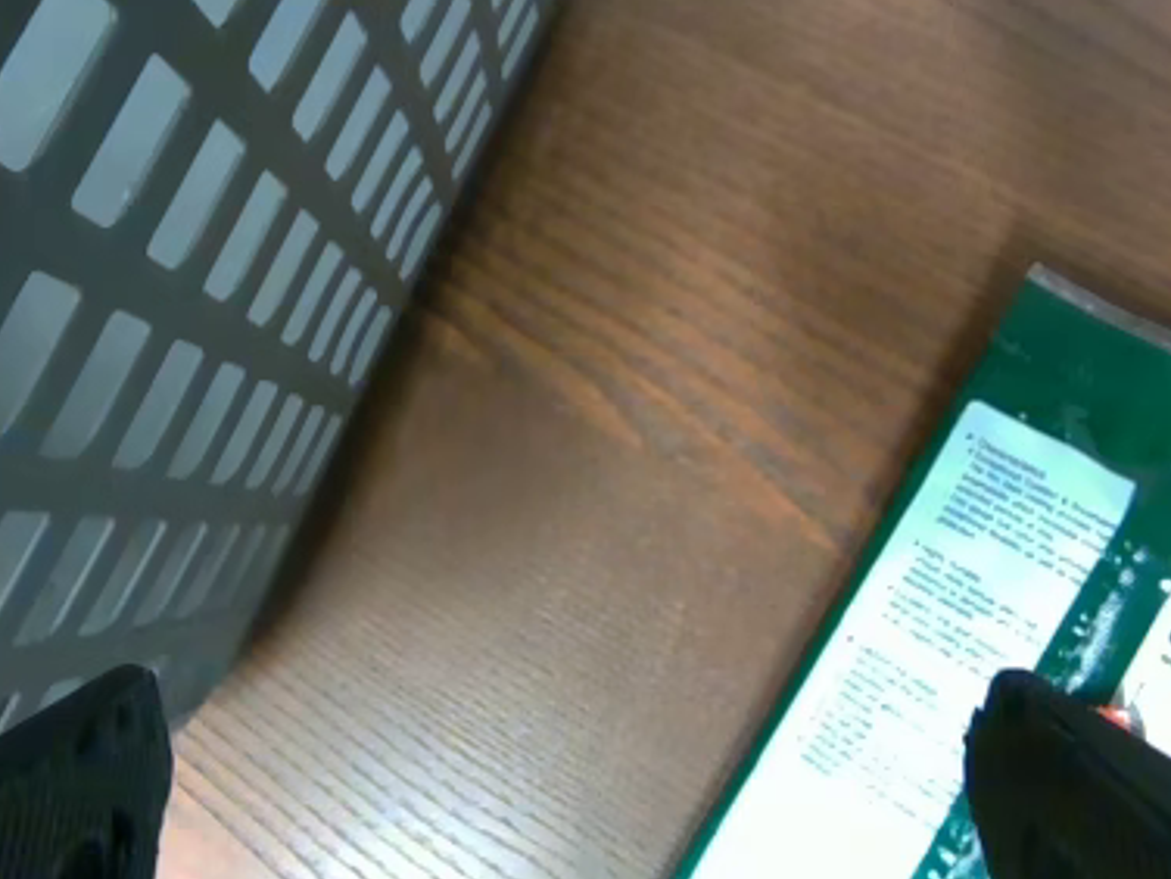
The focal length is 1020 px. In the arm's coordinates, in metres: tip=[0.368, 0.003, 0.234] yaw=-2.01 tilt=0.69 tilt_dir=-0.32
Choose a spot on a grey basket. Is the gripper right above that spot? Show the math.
Grey basket: at (147, 29)
Spot straight below the gripper: (625, 642)
Offset right in the image ≈ -0.067 m
Offset up in the image ≈ 0.097 m
Image right, in the arm's axes = (cos(yaw), sin(yaw)) = (cos(-2.01), sin(-2.01)) = (-0.425, -0.905)
Image up, in the arm's axes = (-sin(yaw), cos(yaw)) = (0.905, -0.425)
Move = offset right × image right + offset up × image up = -0.067 × (-0.425, -0.905) + 0.097 × (0.905, -0.425) = (0.116, 0.019) m
Target = tip + move = (0.368, 0.003) + (0.116, 0.019) = (0.484, 0.022) m
Length of the move = √(0.116² + 0.019²) = 0.118 m
Lined up (within 0.02 m)? 0.118 ≥ 0.02, so no
